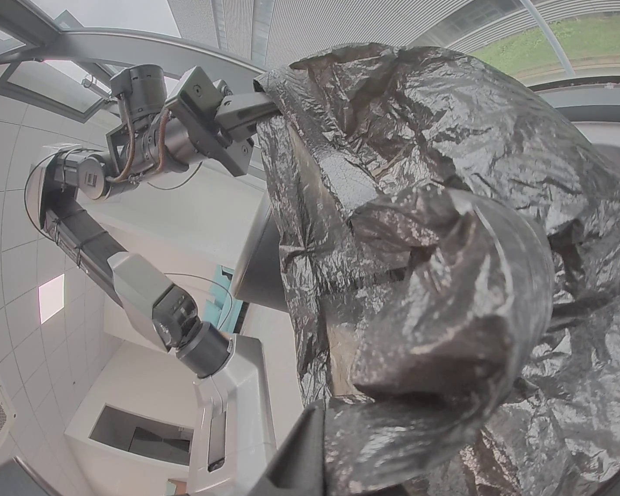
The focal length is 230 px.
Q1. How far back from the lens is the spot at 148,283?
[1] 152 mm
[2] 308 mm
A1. 2

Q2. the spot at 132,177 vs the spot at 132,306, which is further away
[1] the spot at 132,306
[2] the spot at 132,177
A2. 1

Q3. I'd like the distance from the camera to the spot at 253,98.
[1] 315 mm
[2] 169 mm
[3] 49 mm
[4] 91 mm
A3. 2

